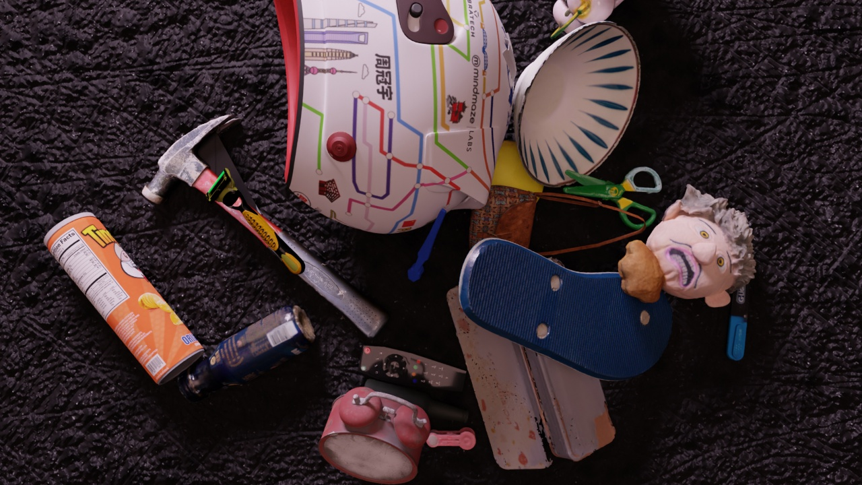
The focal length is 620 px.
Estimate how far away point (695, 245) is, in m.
0.61
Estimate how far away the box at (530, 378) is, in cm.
70.0
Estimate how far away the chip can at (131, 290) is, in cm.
71.8
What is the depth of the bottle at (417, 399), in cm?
70.9
